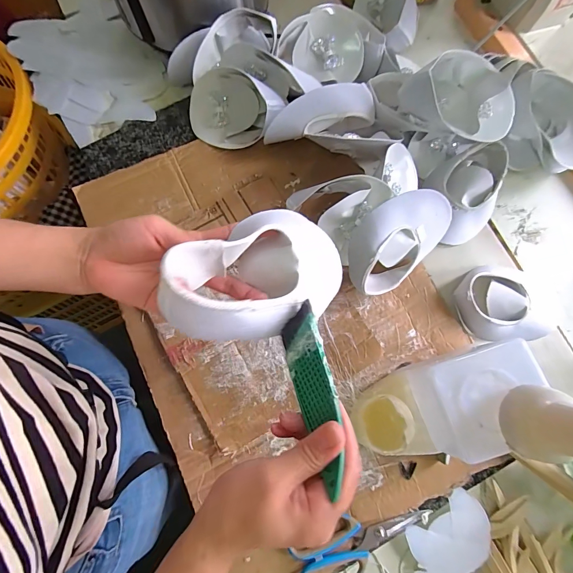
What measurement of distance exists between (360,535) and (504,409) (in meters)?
0.250

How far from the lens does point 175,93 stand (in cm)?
60.4

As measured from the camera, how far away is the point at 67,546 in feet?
0.890

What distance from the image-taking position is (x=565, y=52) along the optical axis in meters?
0.648

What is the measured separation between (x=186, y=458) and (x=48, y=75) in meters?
0.698

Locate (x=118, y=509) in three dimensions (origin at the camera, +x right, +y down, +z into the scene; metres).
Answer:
(-0.174, 0.230, 0.349)

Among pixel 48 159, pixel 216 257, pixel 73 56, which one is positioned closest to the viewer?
pixel 216 257

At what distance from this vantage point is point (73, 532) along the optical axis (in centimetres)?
27.7

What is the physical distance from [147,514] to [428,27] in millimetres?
944

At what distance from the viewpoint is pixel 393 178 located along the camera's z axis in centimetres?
50.3

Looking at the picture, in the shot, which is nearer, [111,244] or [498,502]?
[111,244]

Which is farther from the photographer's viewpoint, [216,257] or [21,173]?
[21,173]

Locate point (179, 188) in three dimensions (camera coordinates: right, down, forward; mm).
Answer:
(-175, -160, 551)

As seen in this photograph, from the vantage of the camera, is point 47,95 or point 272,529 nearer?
point 272,529

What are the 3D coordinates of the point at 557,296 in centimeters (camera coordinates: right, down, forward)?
(43.7, 1.6, 54.7)

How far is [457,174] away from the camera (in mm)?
539

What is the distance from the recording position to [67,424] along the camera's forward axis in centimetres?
29.5

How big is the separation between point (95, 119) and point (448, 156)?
2.018 ft

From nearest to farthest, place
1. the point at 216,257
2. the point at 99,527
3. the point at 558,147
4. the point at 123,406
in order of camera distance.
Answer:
the point at 216,257, the point at 99,527, the point at 123,406, the point at 558,147

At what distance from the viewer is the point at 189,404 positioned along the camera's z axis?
1.534 ft

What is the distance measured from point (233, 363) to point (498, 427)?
1.052 ft

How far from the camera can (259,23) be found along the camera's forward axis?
545mm

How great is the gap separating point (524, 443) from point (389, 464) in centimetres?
18.5
